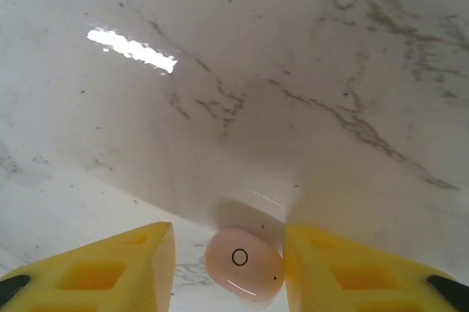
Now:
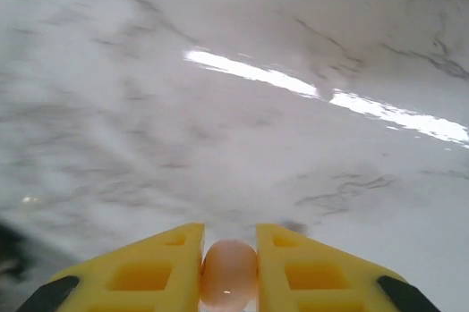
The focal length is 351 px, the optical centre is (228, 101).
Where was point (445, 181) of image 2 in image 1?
hidden
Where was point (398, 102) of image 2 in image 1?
[284, 163]
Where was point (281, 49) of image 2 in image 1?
[126, 64]
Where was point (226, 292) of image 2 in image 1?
moved
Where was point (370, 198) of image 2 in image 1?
hidden
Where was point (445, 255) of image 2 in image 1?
out of view
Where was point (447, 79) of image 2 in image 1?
[353, 143]
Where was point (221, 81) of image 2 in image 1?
[36, 97]
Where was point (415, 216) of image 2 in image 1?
hidden
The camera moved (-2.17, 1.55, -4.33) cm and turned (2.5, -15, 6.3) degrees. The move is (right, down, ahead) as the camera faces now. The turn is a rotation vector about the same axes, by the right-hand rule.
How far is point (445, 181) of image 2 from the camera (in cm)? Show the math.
Same point in image 1: hidden, so can't triangulate
Depth by eye ~ 12.7 cm
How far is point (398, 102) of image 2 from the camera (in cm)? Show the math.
Same point in image 1: (284, 163)
Lens distortion: small
With the camera's turn undone = (284, 163) rotated by (-2.5, 15, -6.3) degrees = (394, 172)
Parallax in y = 172 - 102 = 70 px
Pixels from centre = 172 - 101 = 71 px
Depth = (focal length * move down - pixels from centre * move ahead) / parallax = (351 * 1.55 - 71 * (-4.33)) / 70 = (544.05 - (-307.43)) / 70 = 851.48 / 70 = 12.2 cm
